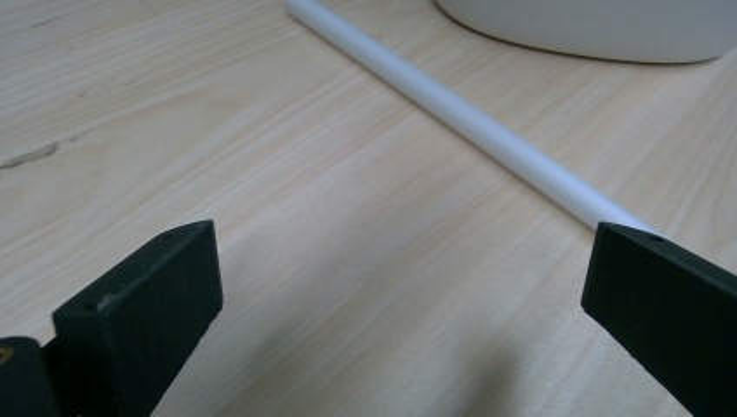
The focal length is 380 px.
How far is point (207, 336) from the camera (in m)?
0.11
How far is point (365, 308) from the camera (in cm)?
11.8
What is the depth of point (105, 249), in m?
0.12
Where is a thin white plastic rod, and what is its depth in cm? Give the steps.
Location: (558, 185)
Edges: (459, 131), (475, 108)
Span in the image = sqrt((475 - 459)**2 + (131 - 108)**2) = 28 px
Real span ~ 1.1 cm
Distance from the camera = focal length * real span / span in the image = 380 * 1.1 / 28 = 14.9 cm
